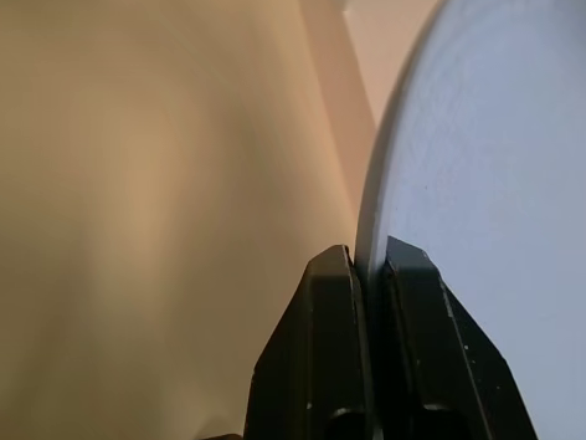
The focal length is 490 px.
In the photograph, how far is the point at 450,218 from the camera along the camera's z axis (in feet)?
0.375

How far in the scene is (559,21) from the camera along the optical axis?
0.422 feet

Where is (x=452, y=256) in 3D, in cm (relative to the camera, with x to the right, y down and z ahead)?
(3.8, 0.9, 11.4)

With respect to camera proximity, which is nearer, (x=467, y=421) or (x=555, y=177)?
(x=467, y=421)

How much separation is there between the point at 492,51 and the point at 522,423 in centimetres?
9.1

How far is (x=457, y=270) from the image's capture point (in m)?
0.115

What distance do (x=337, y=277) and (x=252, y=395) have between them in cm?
2.2

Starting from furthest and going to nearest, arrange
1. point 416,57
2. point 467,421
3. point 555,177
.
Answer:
point 555,177, point 416,57, point 467,421

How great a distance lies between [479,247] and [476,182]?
16mm

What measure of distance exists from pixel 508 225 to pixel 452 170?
0.023m

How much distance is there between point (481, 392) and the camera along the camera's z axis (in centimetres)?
6.1

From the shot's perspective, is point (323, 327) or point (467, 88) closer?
point (323, 327)

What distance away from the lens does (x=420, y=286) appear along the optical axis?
0.073 meters

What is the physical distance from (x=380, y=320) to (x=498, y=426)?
2.4 centimetres

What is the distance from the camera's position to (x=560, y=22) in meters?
0.129

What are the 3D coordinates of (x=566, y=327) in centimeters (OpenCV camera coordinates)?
(7.7, 3.0, 13.3)

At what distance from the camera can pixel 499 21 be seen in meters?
0.117

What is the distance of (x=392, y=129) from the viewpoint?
8.3cm

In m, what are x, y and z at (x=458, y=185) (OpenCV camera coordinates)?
(0.040, -0.008, 0.116)

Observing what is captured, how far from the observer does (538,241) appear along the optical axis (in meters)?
0.128

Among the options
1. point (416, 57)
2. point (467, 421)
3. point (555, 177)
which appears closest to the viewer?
point (467, 421)

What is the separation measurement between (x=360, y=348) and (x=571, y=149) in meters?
0.106
